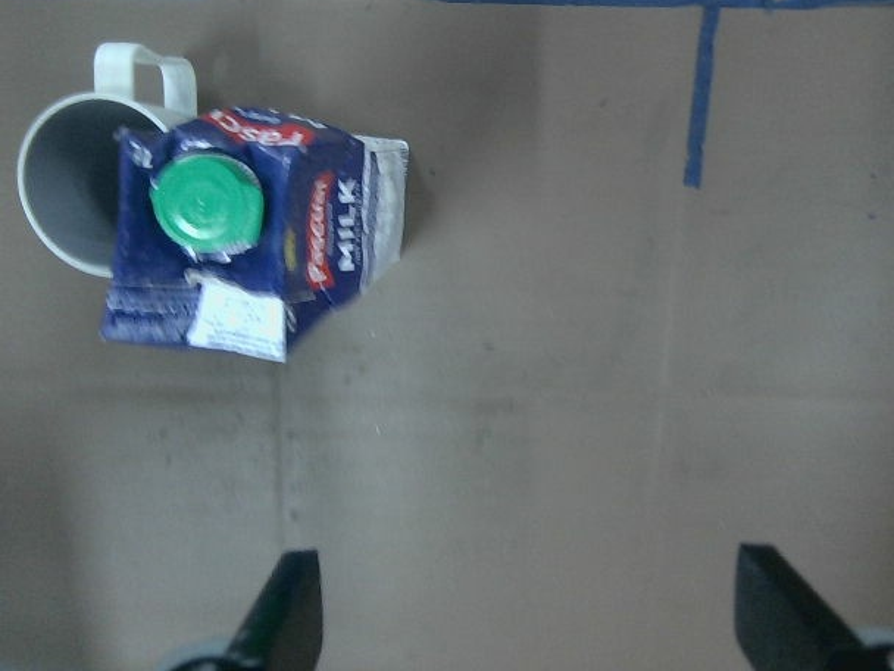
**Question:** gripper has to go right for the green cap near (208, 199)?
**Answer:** no

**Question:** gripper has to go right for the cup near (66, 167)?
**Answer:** no

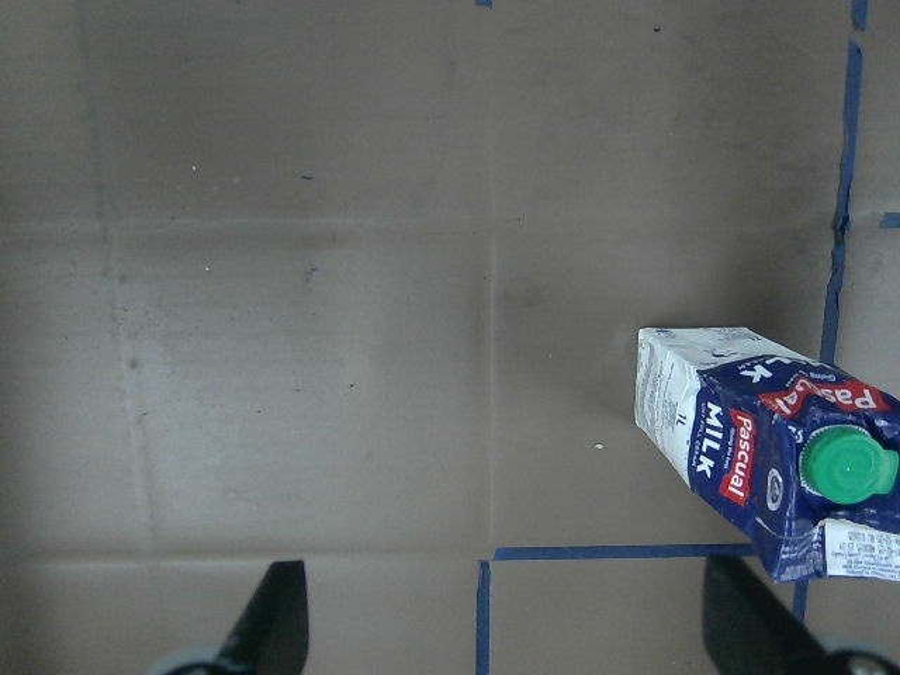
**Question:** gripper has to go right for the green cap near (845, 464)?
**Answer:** yes

